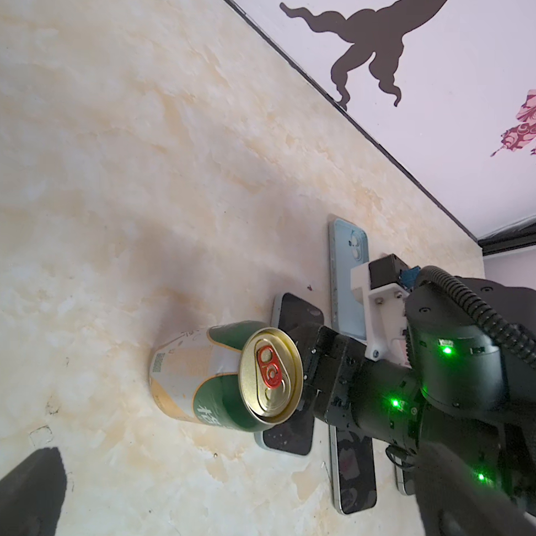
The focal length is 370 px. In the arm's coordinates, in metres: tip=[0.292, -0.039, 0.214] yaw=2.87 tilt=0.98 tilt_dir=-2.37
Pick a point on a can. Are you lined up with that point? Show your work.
Can: at (225, 372)
Going straight down, the gripper lands at: (50, 426)
Error right in the picture ≈ 0.068 m
Error up in the picture ≈ 0.030 m
Picture right, in the arm's axes = (cos(yaw), sin(yaw)) = (cos(2.87), sin(2.87)) = (-0.963, 0.268)
Picture up, in the arm's axes = (-sin(yaw), cos(yaw)) = (-0.268, -0.963)
Move = error right × picture right + error up × picture up = 0.068 × (-0.963, 0.268) + 0.030 × (-0.268, -0.963) = (-0.074, -0.011) m
Target = tip + move = (0.292, -0.039) + (-0.074, -0.011) = (0.218, -0.050) m
Distance to move = √((-0.074)² + (-0.011)²) = 0.075 m
Lined up (within 0.02 m)? 0.075 ≥ 0.02, so no
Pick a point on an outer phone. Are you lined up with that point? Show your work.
Outer phone: at (287, 436)
Going straight down, the gripper lands at: (50, 426)
Error right in the picture ≈ 0.216 m
Error up in the picture ≈ -0.018 m
Picture right, in the arm's axes = (cos(yaw), sin(yaw)) = (cos(2.87), sin(2.87)) = (-0.963, 0.268)
Picture up, in the arm's axes = (-sin(yaw), cos(yaw)) = (-0.268, -0.963)
Move = error right × picture right + error up × picture up = 0.216 × (-0.963, 0.268) + (-0.018) × (-0.268, -0.963) = (-0.203, 0.075) m
Target = tip + move = (0.292, -0.039) + (-0.203, 0.075) = (0.089, 0.036) m
Distance to move = √((-0.203)² + 0.075²) = 0.216 m
Lined up (within 0.02 m)? 0.216 ≥ 0.02, so no
